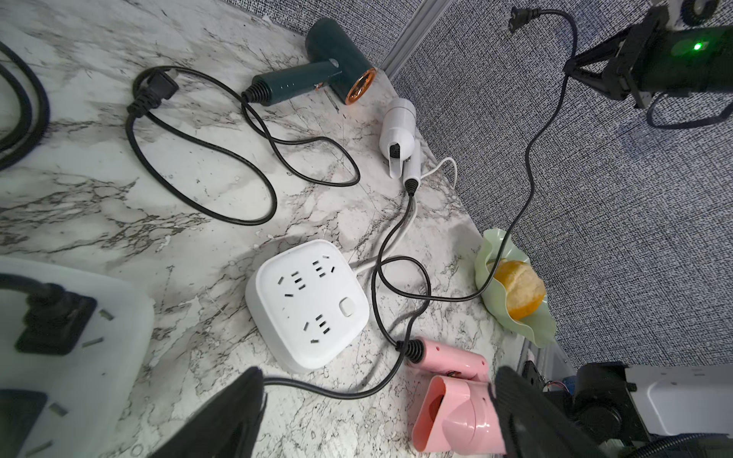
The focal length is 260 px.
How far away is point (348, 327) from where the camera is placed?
0.768ft

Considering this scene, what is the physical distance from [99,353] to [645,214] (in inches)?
30.53

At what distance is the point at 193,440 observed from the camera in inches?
2.38

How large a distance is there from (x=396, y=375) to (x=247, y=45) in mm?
446

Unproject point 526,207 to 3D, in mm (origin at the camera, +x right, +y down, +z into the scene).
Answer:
(349, -57, 588)

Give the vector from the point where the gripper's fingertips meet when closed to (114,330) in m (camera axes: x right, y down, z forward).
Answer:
(-0.141, -0.002, 0.043)

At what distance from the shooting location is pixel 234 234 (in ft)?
0.762

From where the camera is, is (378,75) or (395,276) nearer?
(395,276)

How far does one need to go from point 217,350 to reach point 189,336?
21 millimetres

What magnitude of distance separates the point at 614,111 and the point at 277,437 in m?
0.710

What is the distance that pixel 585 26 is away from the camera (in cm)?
48.6

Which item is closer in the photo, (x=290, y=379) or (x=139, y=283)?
(x=139, y=283)

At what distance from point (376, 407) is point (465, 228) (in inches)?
16.53

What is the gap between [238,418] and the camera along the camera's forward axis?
7.7cm

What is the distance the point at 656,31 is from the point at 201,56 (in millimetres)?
497

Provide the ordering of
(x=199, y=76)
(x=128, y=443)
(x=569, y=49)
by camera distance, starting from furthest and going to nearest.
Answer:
1. (x=569, y=49)
2. (x=199, y=76)
3. (x=128, y=443)

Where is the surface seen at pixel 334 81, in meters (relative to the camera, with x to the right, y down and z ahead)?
(-0.066, -0.237, 0.427)

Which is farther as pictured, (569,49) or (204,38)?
(569,49)

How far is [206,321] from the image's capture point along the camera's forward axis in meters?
0.190

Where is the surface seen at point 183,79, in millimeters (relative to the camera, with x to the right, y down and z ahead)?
(-199, -150, 267)

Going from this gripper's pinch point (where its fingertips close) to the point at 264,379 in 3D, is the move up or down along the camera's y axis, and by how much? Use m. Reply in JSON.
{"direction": "down", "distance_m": 0.054}

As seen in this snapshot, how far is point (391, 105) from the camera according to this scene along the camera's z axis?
485 millimetres

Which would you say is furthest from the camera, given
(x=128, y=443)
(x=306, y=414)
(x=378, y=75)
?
(x=378, y=75)

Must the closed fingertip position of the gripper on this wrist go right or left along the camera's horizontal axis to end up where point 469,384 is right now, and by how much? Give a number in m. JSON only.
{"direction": "right", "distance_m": 0.101}

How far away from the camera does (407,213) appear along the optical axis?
0.425 meters

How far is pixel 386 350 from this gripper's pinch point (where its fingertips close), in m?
0.206

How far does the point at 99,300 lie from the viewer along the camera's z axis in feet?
0.457
